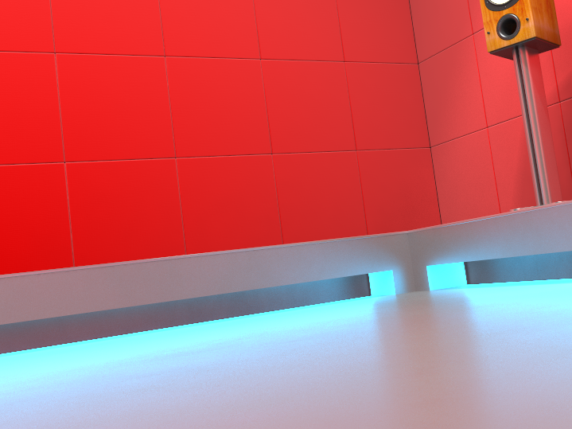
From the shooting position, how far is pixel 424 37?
3.99 m

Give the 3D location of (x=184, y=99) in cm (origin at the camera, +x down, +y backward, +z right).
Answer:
(-56, -344, -49)

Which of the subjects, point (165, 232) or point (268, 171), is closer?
point (165, 232)

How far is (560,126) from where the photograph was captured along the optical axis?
3.13 m

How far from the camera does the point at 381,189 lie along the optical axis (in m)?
3.85

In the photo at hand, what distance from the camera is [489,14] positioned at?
268 centimetres

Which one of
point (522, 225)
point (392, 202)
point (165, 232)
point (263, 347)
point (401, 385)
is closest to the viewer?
point (401, 385)

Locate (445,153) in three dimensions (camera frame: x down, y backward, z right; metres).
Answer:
(-0.34, -3.90, 0.89)

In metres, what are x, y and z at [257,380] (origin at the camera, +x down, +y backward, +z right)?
(0.24, -1.03, -0.04)

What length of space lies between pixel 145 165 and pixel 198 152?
27 centimetres

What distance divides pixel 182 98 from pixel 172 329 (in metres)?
1.32

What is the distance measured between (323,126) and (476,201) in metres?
0.91

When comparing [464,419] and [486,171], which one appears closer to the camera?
[464,419]

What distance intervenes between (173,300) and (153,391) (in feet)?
4.76

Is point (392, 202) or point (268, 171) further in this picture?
point (392, 202)

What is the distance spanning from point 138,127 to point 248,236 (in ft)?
2.42

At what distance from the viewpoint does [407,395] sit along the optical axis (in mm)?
757

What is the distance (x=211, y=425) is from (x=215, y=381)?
0.32 m

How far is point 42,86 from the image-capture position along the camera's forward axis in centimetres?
318

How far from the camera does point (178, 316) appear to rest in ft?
8.84

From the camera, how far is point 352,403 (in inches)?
30.0

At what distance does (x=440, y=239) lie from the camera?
8.94ft

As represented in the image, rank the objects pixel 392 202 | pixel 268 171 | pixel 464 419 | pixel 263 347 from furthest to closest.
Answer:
pixel 392 202, pixel 268 171, pixel 263 347, pixel 464 419
